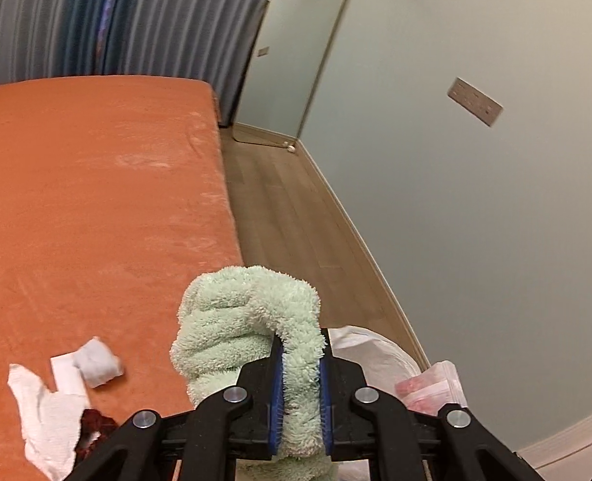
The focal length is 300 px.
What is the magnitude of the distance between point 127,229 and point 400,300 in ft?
3.576

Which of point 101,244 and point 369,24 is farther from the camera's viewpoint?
point 369,24

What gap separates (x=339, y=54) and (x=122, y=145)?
153.6 centimetres

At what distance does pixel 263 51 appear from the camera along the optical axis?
1.648 meters

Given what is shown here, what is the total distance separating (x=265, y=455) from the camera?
59 millimetres

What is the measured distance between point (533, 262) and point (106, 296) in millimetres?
1069

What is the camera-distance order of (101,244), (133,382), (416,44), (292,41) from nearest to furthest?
(133,382)
(101,244)
(416,44)
(292,41)

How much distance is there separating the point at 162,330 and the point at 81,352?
131mm

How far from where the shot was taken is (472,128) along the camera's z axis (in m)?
0.896

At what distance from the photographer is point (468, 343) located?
35.25 inches

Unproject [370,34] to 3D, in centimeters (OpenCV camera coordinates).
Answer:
(41.5, -118.1, 136.5)

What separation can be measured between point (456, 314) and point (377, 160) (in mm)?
801

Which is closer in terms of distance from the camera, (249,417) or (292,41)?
(249,417)

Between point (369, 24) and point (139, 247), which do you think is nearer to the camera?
point (139, 247)

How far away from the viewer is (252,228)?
1363 mm

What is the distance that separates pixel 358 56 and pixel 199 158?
1288mm

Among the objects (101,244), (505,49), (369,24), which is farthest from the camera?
(369,24)

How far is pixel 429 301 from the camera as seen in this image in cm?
107.8

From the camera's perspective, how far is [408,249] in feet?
3.932

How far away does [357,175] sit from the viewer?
151.0 centimetres

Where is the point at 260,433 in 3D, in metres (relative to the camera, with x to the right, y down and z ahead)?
(-0.009, 0.047, 0.062)

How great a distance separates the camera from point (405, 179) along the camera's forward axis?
1.215 meters

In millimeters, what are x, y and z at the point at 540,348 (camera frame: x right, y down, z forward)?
(752, 318, 640)
